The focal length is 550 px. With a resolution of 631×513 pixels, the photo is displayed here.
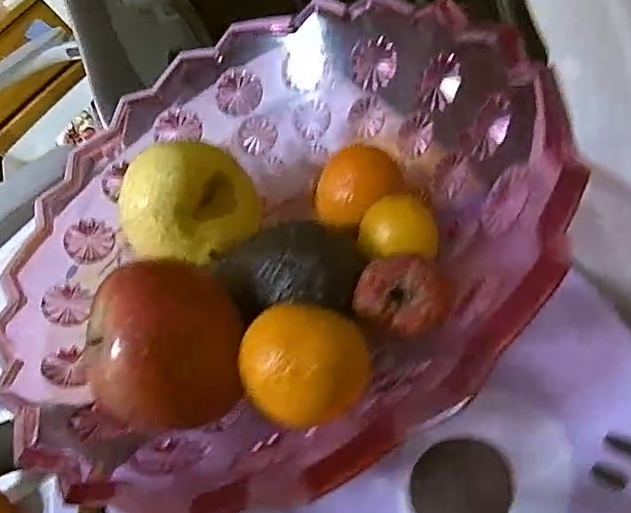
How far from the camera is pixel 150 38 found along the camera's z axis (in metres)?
0.582

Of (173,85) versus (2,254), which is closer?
(173,85)

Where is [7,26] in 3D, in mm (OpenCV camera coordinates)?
(-579, -505, 923)

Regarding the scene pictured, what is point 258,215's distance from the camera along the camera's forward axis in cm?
26.8

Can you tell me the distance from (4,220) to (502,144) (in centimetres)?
43.8

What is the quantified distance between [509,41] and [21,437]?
0.837ft

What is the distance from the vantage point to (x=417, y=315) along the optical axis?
17.5 centimetres

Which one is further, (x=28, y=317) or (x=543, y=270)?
(x=28, y=317)

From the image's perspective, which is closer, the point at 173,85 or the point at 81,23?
the point at 173,85

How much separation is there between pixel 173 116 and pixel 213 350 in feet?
0.628

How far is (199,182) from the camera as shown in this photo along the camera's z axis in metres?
0.247

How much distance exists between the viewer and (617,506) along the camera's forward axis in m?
0.156

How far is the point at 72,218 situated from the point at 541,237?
249 mm

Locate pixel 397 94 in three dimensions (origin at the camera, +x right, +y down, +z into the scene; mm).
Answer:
(43, -84, 272)

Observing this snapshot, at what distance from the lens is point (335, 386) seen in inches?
6.15

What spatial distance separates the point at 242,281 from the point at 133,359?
5.4 centimetres

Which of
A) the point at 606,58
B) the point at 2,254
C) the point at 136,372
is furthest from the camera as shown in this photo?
the point at 2,254

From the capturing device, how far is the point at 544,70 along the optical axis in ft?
0.618

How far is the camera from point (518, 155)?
197mm

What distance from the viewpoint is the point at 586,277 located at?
0.213 meters

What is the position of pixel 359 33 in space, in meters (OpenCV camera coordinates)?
(0.027, -0.121, 0.280)

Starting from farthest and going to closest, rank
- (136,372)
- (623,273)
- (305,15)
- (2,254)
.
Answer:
1. (2,254)
2. (305,15)
3. (623,273)
4. (136,372)

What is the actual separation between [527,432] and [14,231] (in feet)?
1.544
